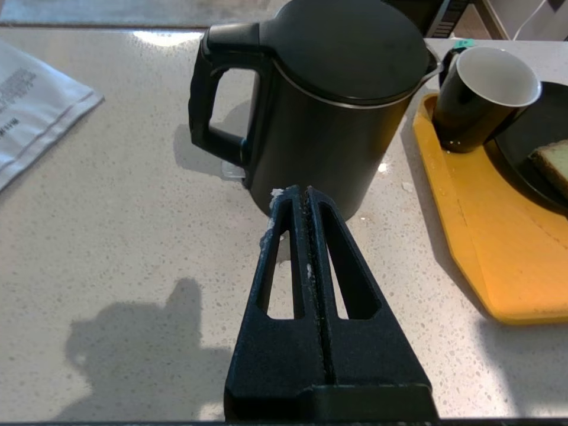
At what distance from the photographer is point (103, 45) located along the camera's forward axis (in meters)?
0.499

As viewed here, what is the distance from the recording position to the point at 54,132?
420 millimetres

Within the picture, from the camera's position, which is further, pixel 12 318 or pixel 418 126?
pixel 418 126

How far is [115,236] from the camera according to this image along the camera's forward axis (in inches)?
15.05

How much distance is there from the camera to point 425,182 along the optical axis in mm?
460

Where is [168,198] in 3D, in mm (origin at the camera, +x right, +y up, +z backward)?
(-126, 16, -409)

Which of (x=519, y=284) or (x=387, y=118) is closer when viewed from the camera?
(x=387, y=118)

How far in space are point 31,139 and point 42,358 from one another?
0.240 meters

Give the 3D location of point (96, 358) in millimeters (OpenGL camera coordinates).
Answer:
(-169, -131, -331)

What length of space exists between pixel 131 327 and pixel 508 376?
36.1 centimetres

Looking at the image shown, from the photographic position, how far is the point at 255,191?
40.0 centimetres

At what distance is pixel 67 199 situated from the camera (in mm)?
394

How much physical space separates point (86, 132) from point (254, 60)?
0.882 feet

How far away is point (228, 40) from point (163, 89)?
0.801ft

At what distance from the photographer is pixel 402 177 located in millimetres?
459

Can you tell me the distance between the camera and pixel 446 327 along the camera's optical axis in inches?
15.07

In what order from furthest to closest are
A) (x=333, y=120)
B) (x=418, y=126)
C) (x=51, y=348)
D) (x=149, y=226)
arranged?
(x=418, y=126), (x=149, y=226), (x=51, y=348), (x=333, y=120)

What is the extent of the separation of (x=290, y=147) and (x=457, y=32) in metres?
1.943

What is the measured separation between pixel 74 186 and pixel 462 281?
16.91 inches

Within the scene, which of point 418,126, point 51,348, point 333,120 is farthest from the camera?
point 418,126

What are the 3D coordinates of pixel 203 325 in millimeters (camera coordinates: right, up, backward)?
(-77, -106, -355)

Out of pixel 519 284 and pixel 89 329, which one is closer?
pixel 89 329

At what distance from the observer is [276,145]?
1.031 ft
